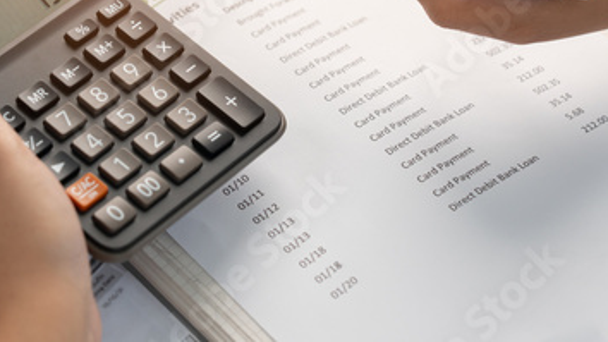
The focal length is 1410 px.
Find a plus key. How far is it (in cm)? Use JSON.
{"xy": [231, 103], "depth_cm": 53.4}
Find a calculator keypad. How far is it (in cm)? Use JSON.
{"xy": [127, 117], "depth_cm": 53.3}
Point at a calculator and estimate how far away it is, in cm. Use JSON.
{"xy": [72, 74], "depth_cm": 54.2}
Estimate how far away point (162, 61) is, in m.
0.549
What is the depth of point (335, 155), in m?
0.546
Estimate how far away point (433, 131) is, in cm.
55.6
